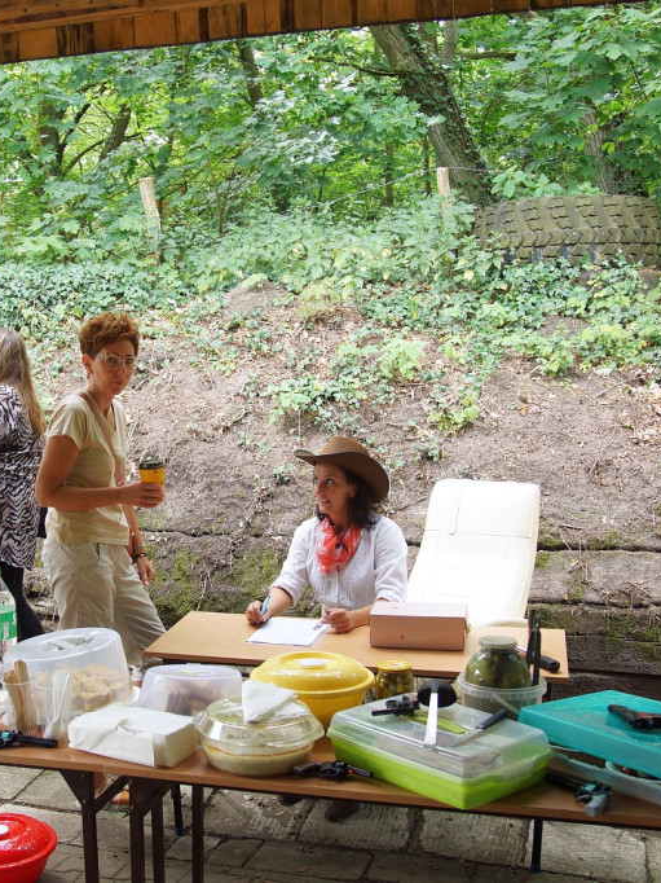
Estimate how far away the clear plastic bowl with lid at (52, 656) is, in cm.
247.7
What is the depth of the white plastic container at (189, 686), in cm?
238.7
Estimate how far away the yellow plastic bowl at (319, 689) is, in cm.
237.9
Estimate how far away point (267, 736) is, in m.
2.11
